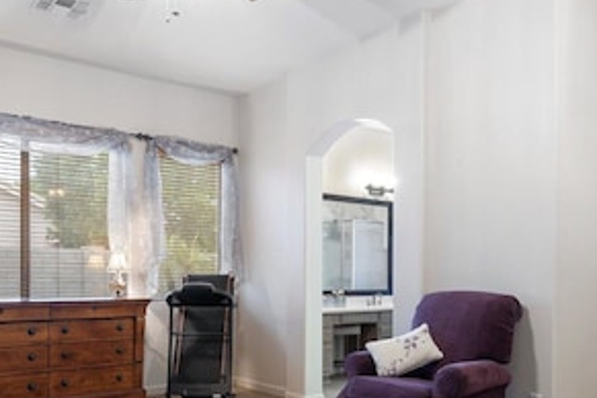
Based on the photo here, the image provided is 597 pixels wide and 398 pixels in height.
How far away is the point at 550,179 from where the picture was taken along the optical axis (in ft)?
12.1

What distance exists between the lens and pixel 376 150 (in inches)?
293

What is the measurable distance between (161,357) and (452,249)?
2.99 meters

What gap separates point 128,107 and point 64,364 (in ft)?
8.05

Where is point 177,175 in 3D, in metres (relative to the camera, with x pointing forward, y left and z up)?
(5.91, 1.21, 0.20)

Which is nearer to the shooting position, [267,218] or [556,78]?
[556,78]

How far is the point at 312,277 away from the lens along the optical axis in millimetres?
5303

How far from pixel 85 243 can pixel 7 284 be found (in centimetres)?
75

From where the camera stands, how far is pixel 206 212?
6054 mm

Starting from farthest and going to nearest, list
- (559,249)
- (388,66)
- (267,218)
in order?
(267,218)
(388,66)
(559,249)

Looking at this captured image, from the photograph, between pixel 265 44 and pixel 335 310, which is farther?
pixel 335 310

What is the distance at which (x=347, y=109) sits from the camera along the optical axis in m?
5.03

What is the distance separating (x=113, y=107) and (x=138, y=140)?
1.18ft

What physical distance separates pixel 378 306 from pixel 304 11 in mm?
3436

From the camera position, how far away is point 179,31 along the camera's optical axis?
15.5ft

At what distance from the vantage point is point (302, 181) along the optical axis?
541cm

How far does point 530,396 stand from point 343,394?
46.6 inches

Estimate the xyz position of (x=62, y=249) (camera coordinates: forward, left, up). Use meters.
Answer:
(5.18, 2.10, -0.47)

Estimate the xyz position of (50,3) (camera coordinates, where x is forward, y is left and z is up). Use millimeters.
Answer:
(4253, 1717, 1320)

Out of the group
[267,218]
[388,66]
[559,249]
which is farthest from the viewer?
[267,218]

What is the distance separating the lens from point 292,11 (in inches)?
174

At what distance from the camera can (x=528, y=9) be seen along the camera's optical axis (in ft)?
12.9

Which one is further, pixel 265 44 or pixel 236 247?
pixel 236 247
